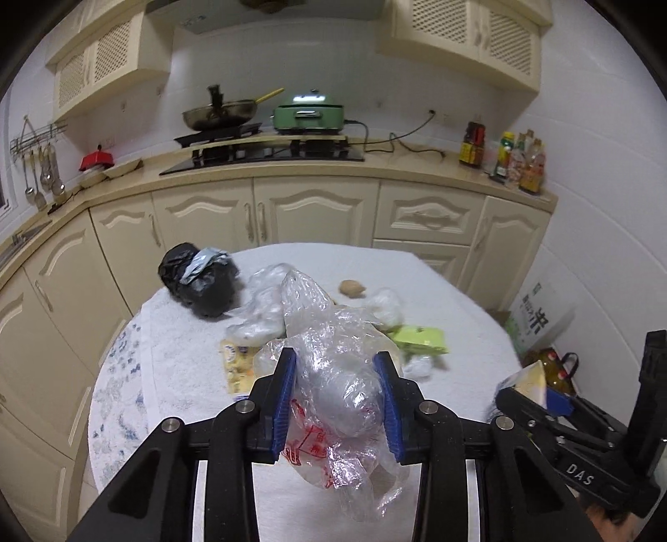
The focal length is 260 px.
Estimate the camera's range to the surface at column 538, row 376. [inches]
6.8 in

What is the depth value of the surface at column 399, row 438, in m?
0.067 m

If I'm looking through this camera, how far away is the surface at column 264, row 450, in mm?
61 mm

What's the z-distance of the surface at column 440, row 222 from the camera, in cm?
82.1 cm

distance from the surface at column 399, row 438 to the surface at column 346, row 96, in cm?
131.5 cm

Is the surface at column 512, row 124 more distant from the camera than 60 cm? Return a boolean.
true

